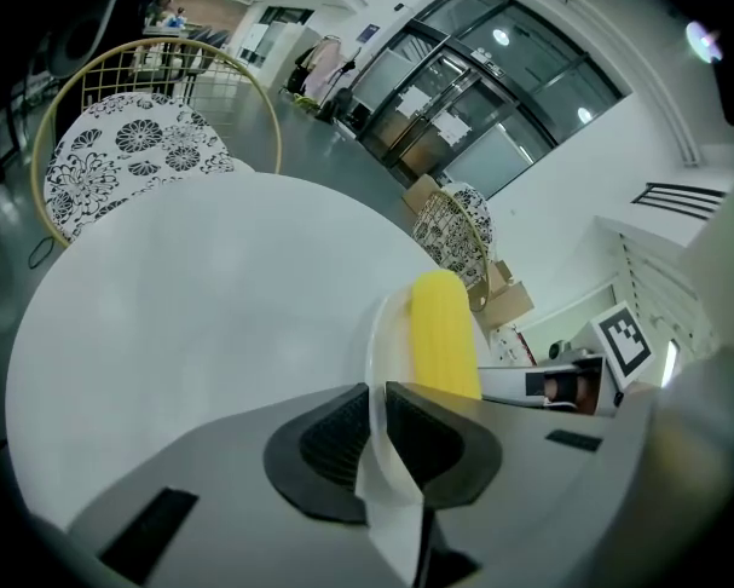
Depth of the point at (480, 144) from the viewer? No need to be exact.
approximately 2.2 metres
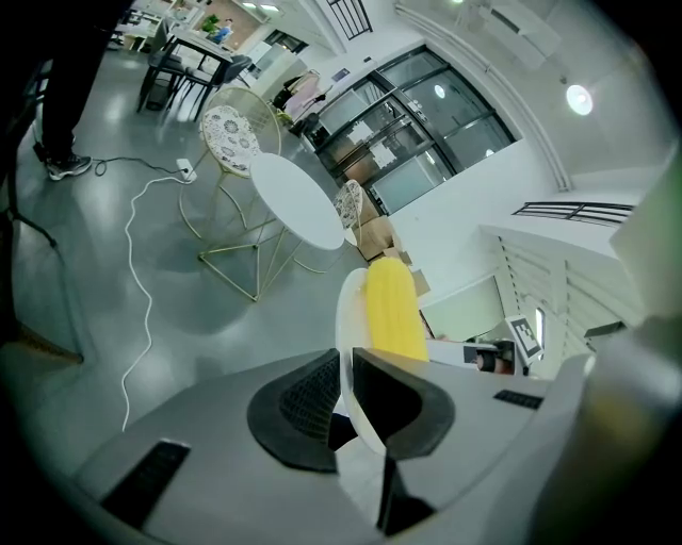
Depth of the point at (448, 204) from the viewer? No need to be exact.
approximately 3.0 metres
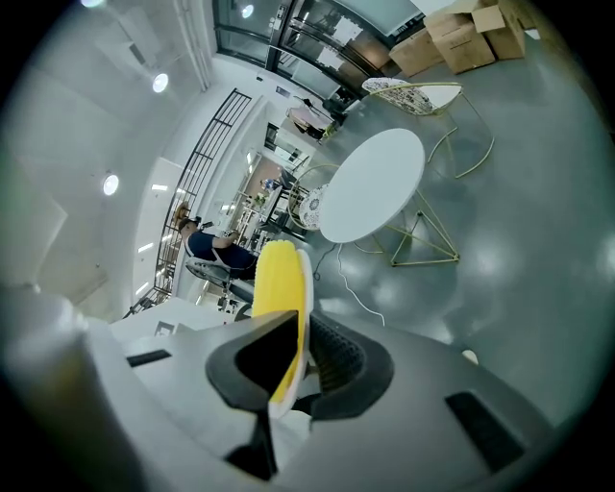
Depth of the point at (438, 246) from the viewer? No need to be exact.
approximately 0.7 metres
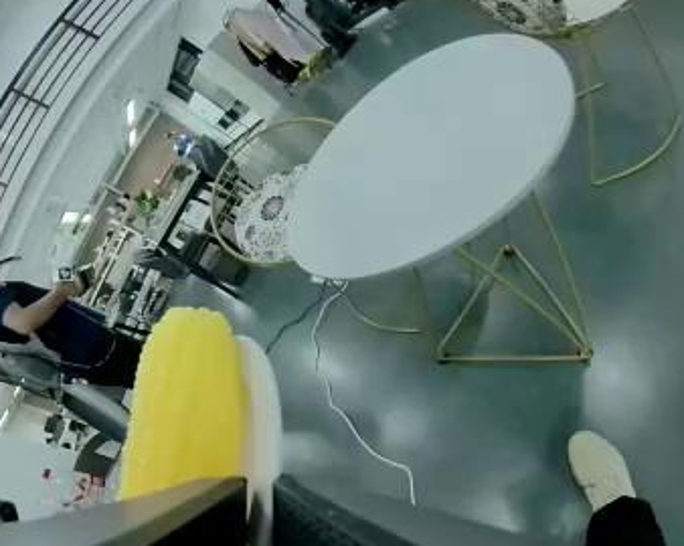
Depth of the point at (23, 178) from the viewer? No need to be exact.
approximately 2.8 metres
